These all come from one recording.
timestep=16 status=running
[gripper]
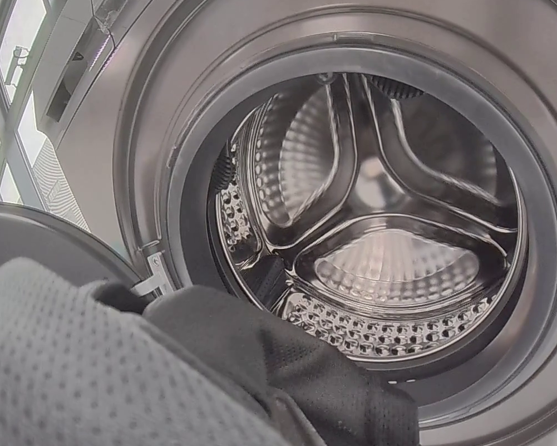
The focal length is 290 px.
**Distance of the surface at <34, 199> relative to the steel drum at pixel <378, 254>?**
277.3 cm

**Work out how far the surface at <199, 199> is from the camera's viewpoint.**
27.7 cm

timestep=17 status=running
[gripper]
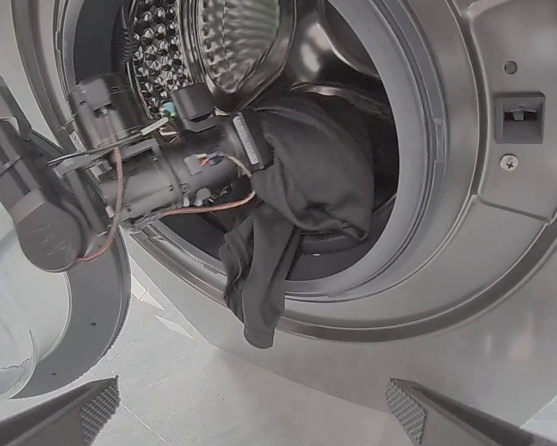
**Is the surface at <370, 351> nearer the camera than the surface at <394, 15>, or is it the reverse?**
the surface at <394, 15>

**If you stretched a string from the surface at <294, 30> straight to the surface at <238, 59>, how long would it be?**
13.3 cm

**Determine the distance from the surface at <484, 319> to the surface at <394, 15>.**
19.2 cm

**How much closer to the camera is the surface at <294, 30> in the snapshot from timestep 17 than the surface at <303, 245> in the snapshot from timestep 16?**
20.4 cm

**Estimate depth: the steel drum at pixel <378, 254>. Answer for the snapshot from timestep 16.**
49.7 cm

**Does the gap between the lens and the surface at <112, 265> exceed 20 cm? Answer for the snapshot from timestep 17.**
yes

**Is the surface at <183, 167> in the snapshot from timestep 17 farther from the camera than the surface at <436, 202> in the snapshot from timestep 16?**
no

